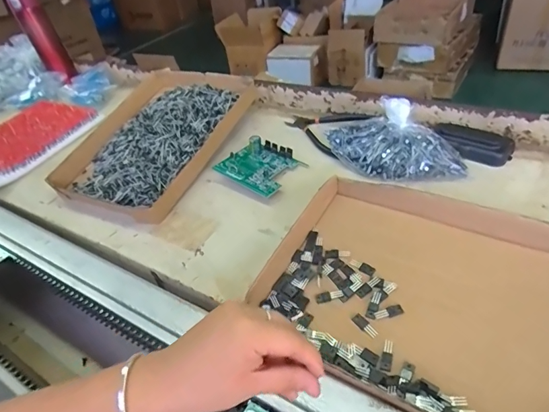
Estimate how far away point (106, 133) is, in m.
0.670
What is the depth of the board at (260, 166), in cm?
59.9
